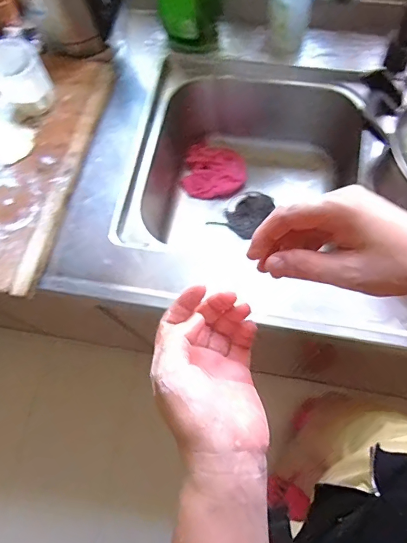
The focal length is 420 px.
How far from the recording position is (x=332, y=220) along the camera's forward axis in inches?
10.71

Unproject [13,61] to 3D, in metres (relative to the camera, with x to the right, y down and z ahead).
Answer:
(-0.303, -0.336, 0.710)

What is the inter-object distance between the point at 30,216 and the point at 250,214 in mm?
437

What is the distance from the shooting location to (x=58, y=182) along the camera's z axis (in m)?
0.687

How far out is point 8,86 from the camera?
0.728m

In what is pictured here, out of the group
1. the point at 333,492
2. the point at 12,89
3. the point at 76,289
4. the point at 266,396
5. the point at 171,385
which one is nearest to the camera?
the point at 171,385

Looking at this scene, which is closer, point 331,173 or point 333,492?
point 333,492

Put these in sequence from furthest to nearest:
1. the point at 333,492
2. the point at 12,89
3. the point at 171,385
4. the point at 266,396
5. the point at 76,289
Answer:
1. the point at 266,396
2. the point at 12,89
3. the point at 76,289
4. the point at 333,492
5. the point at 171,385

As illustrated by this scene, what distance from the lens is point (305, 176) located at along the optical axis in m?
0.917

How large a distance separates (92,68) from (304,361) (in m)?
0.891

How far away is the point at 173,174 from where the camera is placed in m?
0.881

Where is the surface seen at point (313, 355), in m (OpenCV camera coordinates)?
(0.314, 0.239, 1.183)

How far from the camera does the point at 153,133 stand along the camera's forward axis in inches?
30.09

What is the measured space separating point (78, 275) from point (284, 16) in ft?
1.793

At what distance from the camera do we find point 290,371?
120.8 centimetres

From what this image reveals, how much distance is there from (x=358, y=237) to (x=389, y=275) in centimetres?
3.1

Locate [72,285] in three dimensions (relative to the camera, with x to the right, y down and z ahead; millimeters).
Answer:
(-194, 22, 638)

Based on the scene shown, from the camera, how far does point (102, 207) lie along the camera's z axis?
2.331 feet

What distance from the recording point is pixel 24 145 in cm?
70.9

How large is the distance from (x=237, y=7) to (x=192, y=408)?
32.73 inches

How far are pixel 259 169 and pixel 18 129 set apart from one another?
0.481m

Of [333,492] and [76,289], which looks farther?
[76,289]

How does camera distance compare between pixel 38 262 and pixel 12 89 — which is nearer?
pixel 38 262
